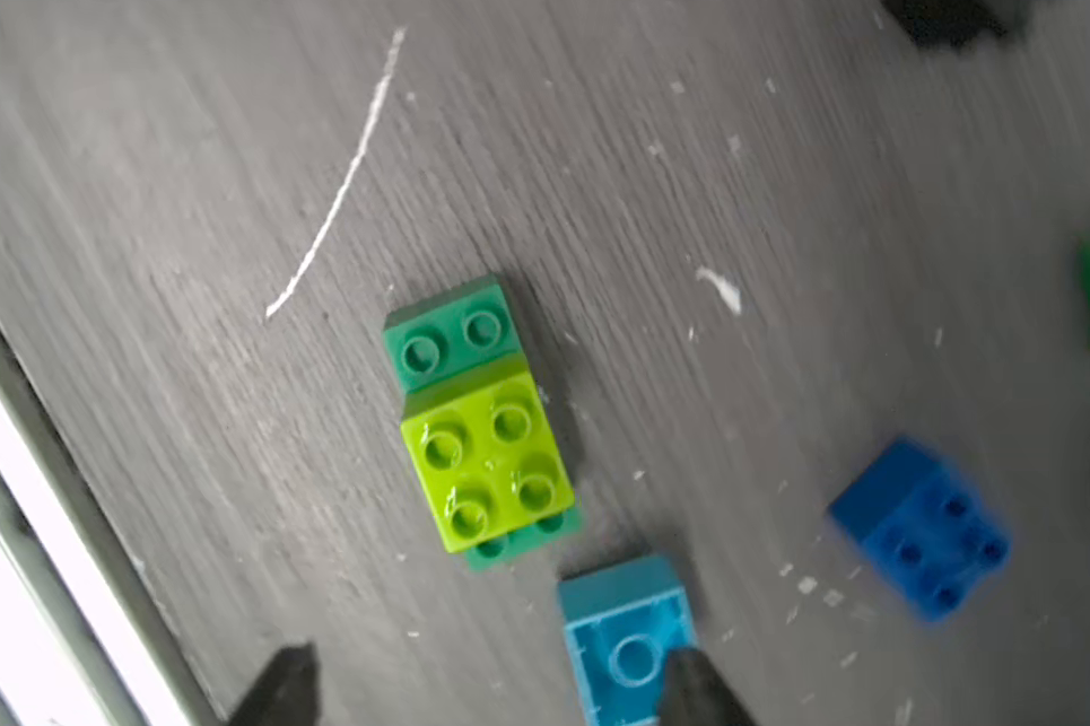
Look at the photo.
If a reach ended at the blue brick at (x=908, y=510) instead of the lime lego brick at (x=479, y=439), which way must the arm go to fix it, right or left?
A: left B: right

A: left

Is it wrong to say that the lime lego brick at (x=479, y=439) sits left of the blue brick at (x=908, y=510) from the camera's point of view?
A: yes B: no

B: no

